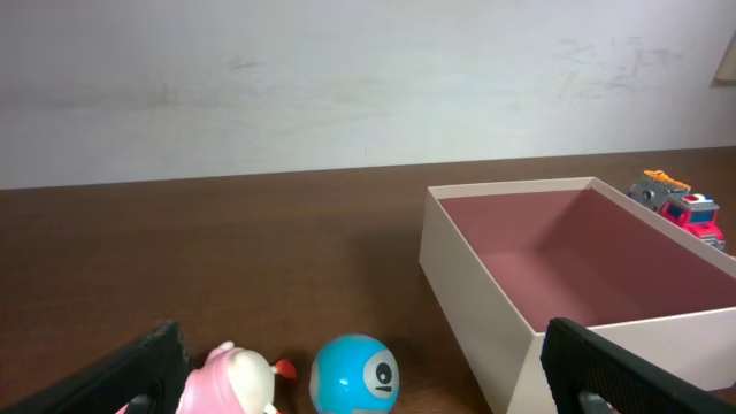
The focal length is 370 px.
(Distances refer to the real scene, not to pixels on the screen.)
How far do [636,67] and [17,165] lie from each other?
3.323ft

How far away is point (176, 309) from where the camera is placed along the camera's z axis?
339 millimetres

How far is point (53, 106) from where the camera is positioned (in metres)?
0.504

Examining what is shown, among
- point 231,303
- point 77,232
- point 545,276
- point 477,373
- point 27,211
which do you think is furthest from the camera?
point 27,211

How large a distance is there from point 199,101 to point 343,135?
21.9cm

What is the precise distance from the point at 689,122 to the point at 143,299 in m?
0.991

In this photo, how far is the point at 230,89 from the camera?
0.542 m

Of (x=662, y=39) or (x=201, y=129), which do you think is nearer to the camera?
(x=201, y=129)

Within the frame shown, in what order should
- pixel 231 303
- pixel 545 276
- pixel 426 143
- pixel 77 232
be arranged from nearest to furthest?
pixel 231 303 < pixel 545 276 < pixel 77 232 < pixel 426 143

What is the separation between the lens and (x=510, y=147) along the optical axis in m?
0.691

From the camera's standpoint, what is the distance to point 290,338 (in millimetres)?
315

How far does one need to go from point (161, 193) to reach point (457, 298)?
1.469ft

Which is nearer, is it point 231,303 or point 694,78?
point 231,303

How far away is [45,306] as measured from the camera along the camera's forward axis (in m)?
0.338

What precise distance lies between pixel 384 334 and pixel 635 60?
2.240ft

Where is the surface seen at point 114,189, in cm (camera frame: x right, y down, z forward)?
(-37.7, -2.8, 54.7)

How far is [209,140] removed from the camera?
571 mm

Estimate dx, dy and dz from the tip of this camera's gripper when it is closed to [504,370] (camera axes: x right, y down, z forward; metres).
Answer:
(0.087, 0.070, 0.142)

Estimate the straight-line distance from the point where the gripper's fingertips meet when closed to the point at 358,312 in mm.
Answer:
257

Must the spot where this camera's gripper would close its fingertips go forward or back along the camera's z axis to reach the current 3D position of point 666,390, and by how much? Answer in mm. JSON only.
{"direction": "back", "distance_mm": 35}

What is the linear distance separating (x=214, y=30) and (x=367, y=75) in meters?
0.222

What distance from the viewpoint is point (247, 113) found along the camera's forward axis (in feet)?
1.846

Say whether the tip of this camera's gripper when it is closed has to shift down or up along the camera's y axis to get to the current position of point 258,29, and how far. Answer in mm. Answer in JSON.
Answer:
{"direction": "up", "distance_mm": 281}

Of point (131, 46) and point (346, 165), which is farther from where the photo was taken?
point (346, 165)

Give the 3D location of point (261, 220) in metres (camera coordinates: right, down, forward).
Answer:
(-0.139, 0.016, 0.482)

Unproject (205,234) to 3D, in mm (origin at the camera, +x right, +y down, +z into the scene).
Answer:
(-199, 32, 451)

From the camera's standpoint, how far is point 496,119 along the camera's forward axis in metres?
0.657
